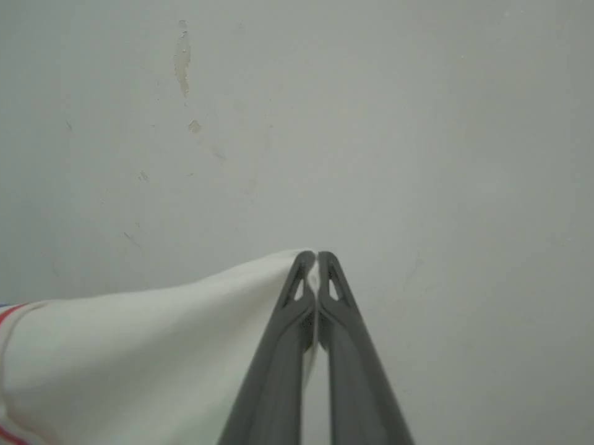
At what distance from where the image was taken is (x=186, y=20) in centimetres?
40.4

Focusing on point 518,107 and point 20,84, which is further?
point 20,84

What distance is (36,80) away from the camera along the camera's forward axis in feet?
1.430

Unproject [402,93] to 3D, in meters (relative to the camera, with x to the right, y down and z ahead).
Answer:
(0.134, -0.166, 0.382)

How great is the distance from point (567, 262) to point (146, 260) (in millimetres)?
591

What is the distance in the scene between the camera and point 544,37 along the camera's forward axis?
350 millimetres

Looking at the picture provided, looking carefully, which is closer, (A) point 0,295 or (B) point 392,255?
(B) point 392,255

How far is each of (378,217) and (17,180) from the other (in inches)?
20.69

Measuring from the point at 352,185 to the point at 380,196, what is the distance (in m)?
0.041

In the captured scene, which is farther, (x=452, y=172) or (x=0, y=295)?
(x=0, y=295)

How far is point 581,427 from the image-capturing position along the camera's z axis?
422 millimetres

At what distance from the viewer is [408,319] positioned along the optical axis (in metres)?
0.424

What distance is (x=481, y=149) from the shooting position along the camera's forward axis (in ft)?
1.246

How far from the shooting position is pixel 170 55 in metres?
0.411

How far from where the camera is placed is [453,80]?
0.372 metres

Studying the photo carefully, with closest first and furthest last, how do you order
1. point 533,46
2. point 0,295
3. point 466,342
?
point 533,46 → point 466,342 → point 0,295

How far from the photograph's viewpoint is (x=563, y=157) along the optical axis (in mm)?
368

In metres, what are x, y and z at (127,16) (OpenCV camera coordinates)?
(-0.227, -0.277, 0.412)

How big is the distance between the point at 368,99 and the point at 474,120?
13.8 centimetres

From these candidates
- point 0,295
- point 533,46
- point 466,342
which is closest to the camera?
point 533,46

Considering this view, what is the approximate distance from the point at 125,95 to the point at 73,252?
9.65 inches

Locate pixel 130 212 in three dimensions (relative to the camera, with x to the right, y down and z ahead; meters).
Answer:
(-0.235, -0.015, 0.446)

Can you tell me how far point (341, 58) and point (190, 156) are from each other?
0.239 meters
